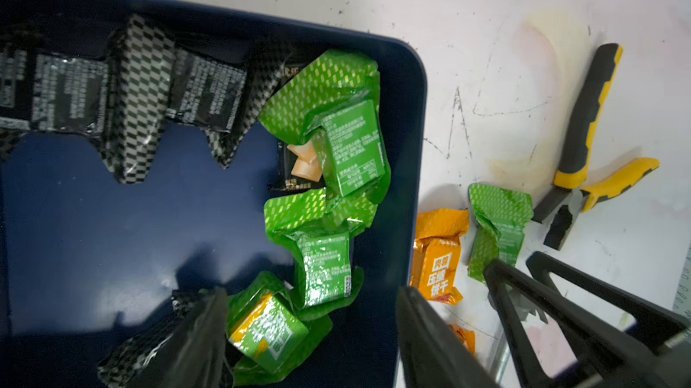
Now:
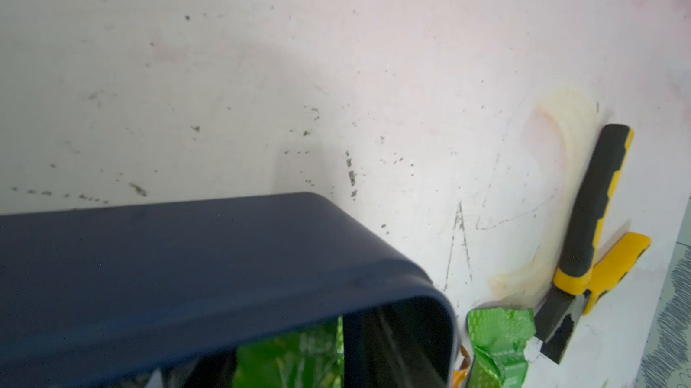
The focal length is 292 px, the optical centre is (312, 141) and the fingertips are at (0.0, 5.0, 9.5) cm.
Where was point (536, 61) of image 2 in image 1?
out of view
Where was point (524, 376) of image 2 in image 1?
[520, 244]
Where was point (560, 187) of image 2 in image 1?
[554, 95]
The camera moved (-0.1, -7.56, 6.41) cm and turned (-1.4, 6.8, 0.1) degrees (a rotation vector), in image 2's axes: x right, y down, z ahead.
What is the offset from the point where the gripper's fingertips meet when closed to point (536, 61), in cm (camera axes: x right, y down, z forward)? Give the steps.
Same point in image 1: out of view, so can't triangulate
Estimated depth ≈ 17.5 cm
Right of the camera ≈ 13.5 cm
Down from the camera ≈ -4.5 cm
From the fingertips = (right, down, depth) - fingertips = (13.5, -4.5, 17.5) - (0.0, 5.0, 9.5) = (13.5, -9.5, 8.0) cm
Would the fingertips close on that exact spot? no
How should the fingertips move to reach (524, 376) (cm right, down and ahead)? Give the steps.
Same point in image 1: (520, 244)
Lens distortion: small
Without the rotation = (520, 244) rotated by (1.4, -6.8, -0.1) degrees = (470, 229)
Disparity in y = 229 - 376 = -147 px
Pixels from centre = 229 - 141 = 88 px
Depth = (focal length * move down - pixels from centre * move ahead) / disparity = (292 * (-7.56) - 88 * 6.41) / (-147) = (-2207.52 - 564.08) / (-147) = -2771.6 / (-147) = 18.9 cm
Right of the camera ≈ 13.8 cm
Down from the camera ≈ 14.4 cm
From the fingertips = (right, down, depth) - fingertips = (13.8, 14.4, 18.9) - (0.0, 5.0, 9.5) = (13.8, 9.4, 9.4) cm
Would the fingertips close on that exact spot? no
